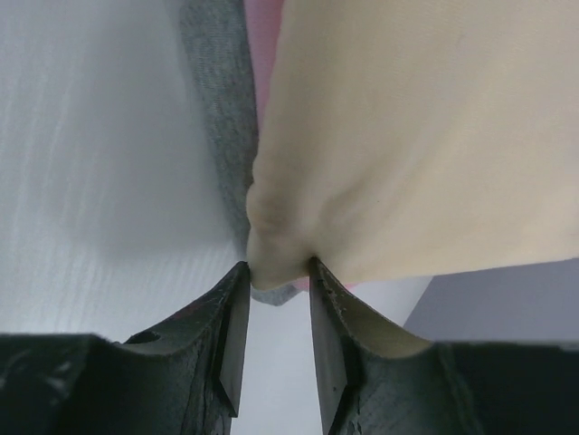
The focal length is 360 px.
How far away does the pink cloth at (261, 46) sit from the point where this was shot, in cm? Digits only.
11
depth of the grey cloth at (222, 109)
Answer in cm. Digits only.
12
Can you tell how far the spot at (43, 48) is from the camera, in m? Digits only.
0.09
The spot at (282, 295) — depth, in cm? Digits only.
17
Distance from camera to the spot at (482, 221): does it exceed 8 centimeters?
yes
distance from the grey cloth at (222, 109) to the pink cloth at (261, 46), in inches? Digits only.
1
